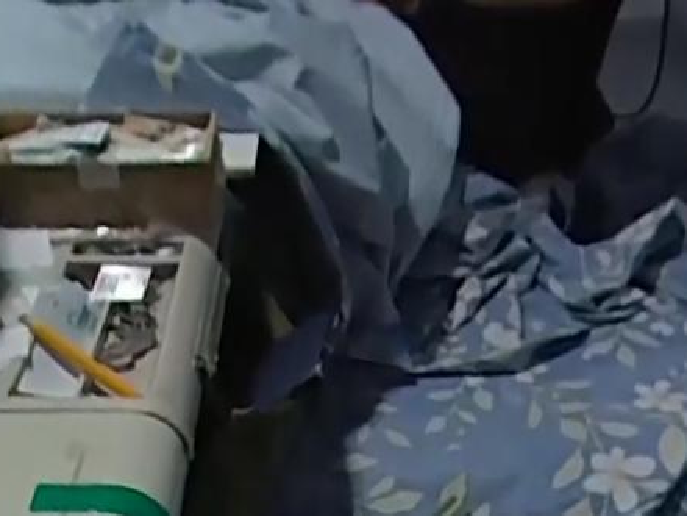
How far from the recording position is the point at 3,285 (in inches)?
22.13

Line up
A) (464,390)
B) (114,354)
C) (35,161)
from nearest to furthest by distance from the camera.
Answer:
(114,354)
(35,161)
(464,390)

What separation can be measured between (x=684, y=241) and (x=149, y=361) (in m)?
0.77

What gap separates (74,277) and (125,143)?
114 mm

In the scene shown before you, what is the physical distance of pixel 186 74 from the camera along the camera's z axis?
0.75 metres

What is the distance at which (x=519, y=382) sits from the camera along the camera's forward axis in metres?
1.01

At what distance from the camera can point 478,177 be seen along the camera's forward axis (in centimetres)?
107.0

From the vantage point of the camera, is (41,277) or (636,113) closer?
(41,277)

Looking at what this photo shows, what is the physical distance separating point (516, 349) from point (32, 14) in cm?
61.5

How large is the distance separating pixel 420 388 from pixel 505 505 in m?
0.16

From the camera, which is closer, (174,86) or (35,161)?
(35,161)

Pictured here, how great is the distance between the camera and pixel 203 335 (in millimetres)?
548

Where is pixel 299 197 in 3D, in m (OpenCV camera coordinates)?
(-0.038, -0.051, 0.818)

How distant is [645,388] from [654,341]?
0.239ft

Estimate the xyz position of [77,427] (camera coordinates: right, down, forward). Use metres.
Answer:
(-0.124, 0.079, 0.447)

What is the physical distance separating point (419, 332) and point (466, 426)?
132 millimetres

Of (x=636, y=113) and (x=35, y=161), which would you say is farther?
(x=636, y=113)

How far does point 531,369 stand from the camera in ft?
3.35

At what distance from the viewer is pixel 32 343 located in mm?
500

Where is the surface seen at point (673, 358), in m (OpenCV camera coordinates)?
(0.341, 0.104, 1.010)

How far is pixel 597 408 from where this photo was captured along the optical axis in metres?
0.97

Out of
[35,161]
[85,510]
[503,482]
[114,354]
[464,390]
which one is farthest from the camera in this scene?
[464,390]

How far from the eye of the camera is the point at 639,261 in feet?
3.54
